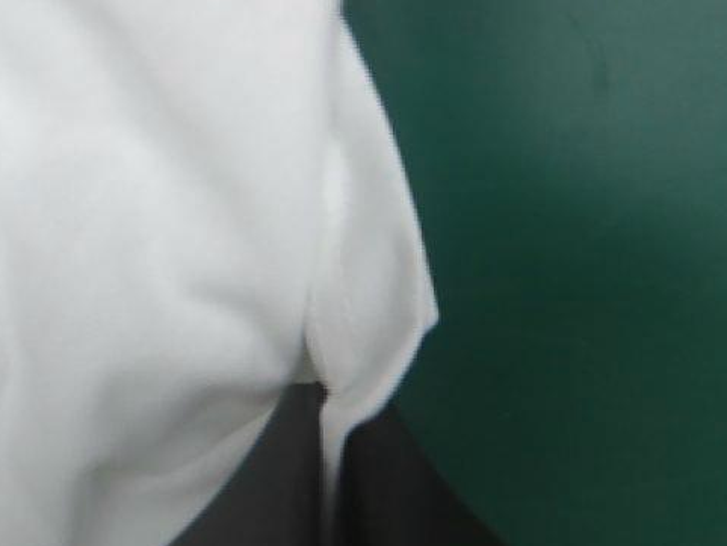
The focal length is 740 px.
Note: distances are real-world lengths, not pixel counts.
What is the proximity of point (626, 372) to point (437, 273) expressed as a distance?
3.9 centimetres

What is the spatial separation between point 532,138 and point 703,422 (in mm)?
64

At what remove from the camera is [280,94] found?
0.374 ft

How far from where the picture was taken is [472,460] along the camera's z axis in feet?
0.493

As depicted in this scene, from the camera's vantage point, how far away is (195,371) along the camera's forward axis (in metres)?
0.125

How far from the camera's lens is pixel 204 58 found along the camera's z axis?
0.114m

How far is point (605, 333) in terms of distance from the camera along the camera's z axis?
0.449 feet

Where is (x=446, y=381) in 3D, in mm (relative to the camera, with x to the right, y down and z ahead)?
(16, 21, 143)

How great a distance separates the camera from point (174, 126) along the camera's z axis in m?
0.118

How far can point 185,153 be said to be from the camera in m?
0.119

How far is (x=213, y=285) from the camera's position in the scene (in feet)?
0.399

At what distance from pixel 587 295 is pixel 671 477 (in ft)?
0.139

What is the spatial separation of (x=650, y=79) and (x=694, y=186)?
20 millimetres

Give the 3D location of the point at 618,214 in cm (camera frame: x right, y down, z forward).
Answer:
(4.3, -1.0, 12.7)

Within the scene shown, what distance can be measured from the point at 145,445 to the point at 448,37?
0.086 m

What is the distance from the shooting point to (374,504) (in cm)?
8.5

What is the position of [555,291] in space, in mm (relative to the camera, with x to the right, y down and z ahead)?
(34, 3, 134)

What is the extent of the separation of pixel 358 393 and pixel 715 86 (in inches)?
2.84
